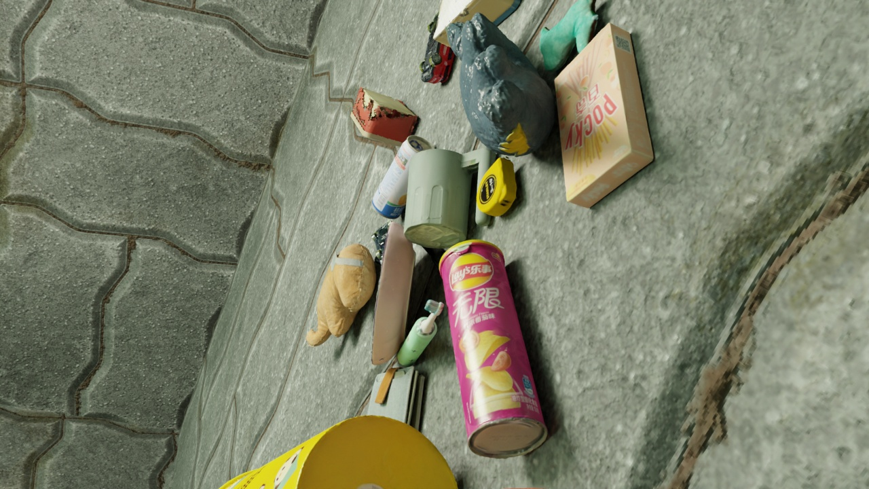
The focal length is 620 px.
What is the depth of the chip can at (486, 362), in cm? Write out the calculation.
Opposite edges: (474, 240), (511, 456)
Actual size across the line of sight ≈ 21.2 cm
Size in the image = √((511 − 474)² + (456 − 240)²) = 219 px
Depth = focal length × actual size / size in the image = 620 × 21.2 / 219 = 60.0 cm
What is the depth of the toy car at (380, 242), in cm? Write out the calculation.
Opposite edges: (387, 222), (378, 263)
Actual size across the line of sight ≈ 6.6 cm
Size in the image = √((387 − 378)² + (263 − 222)²) = 42 px
Depth = focal length × actual size / size in the image = 620 × 6.6 / 42 = 97.4 cm
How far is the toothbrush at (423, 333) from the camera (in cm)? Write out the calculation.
Opposite edges: (440, 301), (402, 366)
Actual size across the line of sight ≈ 8.7 cm
Size in the image = √((440 − 402)² + (366 − 301)²) = 75 px
Depth = focal length × actual size / size in the image = 620 × 8.7 / 75 = 71.9 cm
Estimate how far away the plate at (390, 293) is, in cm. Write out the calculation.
Opposite edges: (399, 223), (379, 365)
Actual size across the line of sight ≈ 19.2 cm
Size in the image = √((399 − 379)² + (365 − 223)²) = 143 px
Depth = focal length × actual size / size in the image = 620 × 19.2 / 143 = 83.2 cm
